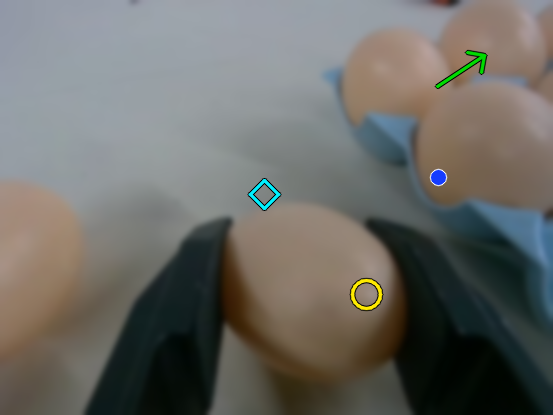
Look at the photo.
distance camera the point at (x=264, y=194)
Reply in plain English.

The point at (x=264, y=194) lies at roughly 0.138 m from the camera.

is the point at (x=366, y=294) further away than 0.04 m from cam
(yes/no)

yes

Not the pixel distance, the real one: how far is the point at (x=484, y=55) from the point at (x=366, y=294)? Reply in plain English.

A string stretched from the point at (x=484, y=55) to the point at (x=366, y=294) would measure 0.122 m.

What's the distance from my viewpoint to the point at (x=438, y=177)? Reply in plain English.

The picture puts the point at (x=438, y=177) at a depth of 0.104 m.

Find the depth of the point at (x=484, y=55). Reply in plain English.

The point at (x=484, y=55) has a depth from the camera of 0.136 m.

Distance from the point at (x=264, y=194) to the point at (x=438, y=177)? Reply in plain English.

The segment joining the point at (x=438, y=177) and the point at (x=264, y=194) has a length of 0.064 m.

